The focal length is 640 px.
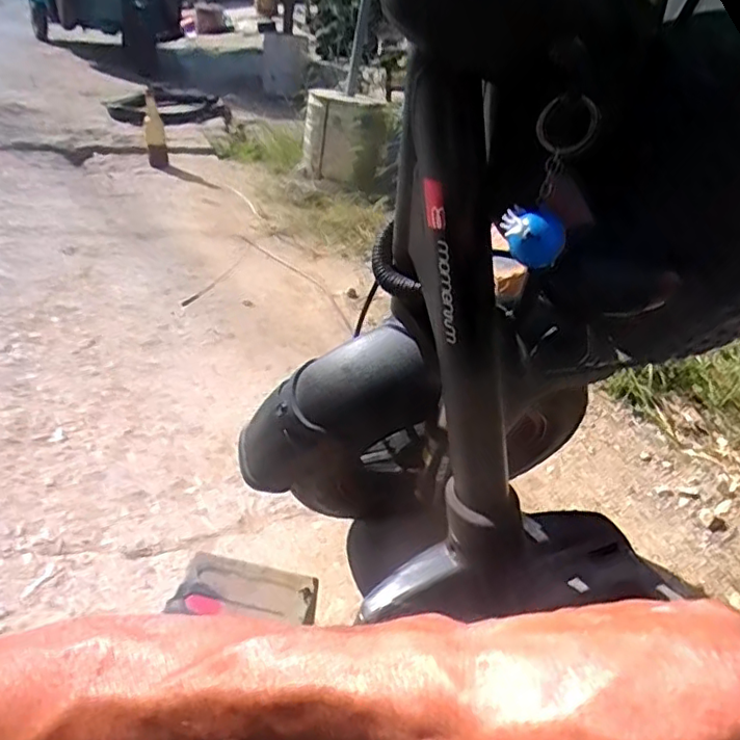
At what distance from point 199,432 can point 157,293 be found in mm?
622

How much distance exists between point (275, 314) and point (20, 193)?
1.078 metres

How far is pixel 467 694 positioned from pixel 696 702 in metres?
0.058

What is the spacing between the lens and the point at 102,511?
3.036 ft

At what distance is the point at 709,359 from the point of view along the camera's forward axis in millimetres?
1170

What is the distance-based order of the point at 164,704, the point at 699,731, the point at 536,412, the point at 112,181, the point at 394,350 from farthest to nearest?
the point at 112,181
the point at 536,412
the point at 394,350
the point at 164,704
the point at 699,731

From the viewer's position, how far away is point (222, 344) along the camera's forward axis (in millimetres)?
1356

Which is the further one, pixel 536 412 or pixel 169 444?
pixel 169 444

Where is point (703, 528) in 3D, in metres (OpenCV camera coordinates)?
(0.505, 0.240, 0.966)

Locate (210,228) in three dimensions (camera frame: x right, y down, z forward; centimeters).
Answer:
(-52.3, -46.5, 208.7)

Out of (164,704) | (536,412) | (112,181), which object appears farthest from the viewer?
(112,181)

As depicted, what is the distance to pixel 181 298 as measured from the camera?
1.573m

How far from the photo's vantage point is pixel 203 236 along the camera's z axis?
205.4cm

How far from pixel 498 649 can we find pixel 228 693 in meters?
0.088

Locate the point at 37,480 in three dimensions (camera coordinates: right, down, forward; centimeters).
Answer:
(-50.8, 16.9, 97.4)

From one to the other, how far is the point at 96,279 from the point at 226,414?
68.1 cm

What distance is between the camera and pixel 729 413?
112.1 cm

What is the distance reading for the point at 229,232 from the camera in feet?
6.815

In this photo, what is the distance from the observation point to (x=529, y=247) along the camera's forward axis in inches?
13.54

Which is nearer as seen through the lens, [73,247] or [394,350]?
[394,350]

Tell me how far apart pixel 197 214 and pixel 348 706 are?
84.10 inches

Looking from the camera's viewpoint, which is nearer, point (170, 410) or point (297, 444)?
point (297, 444)

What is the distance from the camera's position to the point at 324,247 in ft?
6.022
